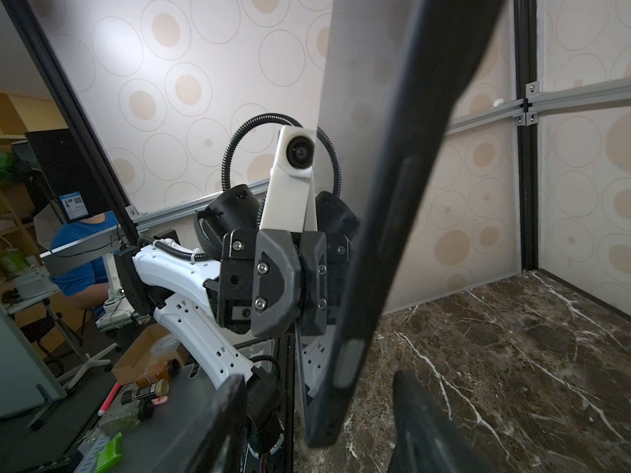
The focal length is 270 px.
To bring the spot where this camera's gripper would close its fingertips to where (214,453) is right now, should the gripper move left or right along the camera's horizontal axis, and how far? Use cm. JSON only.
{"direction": "left", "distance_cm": 2.6}

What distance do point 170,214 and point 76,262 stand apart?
41.6 cm

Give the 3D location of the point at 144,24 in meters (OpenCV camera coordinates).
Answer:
(-0.362, -0.423, 0.565)

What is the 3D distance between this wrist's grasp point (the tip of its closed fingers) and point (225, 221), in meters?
0.20

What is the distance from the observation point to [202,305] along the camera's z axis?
338 millimetres

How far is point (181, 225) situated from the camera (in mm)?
694

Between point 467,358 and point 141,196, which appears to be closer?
point 467,358

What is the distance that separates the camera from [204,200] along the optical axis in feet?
2.16

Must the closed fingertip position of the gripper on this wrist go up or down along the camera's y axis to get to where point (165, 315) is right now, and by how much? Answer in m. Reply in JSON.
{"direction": "down", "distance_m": 0.074}

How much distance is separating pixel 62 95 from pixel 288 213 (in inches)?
27.49

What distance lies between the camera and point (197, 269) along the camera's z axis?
0.36 m

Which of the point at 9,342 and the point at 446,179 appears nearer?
the point at 446,179

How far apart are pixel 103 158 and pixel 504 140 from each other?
1002 millimetres

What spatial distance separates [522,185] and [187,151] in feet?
2.89

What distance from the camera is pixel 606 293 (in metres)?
0.59

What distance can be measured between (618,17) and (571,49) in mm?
84

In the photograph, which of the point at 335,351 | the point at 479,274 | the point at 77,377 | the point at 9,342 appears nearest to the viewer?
the point at 335,351

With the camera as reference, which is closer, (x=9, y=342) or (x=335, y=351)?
(x=335, y=351)

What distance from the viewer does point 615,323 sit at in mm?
527

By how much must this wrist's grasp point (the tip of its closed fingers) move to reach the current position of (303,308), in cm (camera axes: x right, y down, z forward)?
(-0.7, -1.4, 4.8)

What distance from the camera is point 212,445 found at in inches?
2.57

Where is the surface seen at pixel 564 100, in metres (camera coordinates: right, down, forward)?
(0.527, -0.271, 0.549)

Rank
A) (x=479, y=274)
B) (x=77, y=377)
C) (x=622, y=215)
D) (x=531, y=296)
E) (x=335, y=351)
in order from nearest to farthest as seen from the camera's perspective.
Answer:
1. (x=335, y=351)
2. (x=622, y=215)
3. (x=531, y=296)
4. (x=479, y=274)
5. (x=77, y=377)

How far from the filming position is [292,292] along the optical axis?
0.416ft

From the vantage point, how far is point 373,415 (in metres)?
0.51

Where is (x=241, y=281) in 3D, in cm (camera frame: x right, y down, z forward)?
(-5.2, 3.0, 18.8)

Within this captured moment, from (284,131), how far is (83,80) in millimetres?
685
